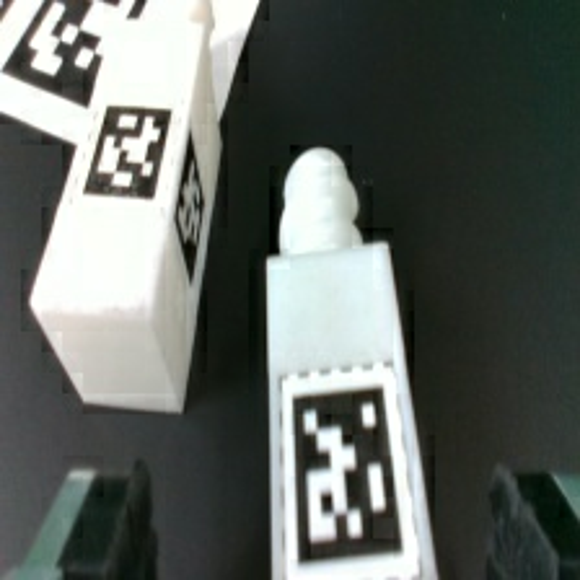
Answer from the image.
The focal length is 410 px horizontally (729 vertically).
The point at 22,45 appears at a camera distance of 17.6 cm.
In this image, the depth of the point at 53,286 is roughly 9.8 cm.
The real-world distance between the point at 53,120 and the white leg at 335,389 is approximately 13.6 cm.
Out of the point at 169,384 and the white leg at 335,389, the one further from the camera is the point at 169,384.
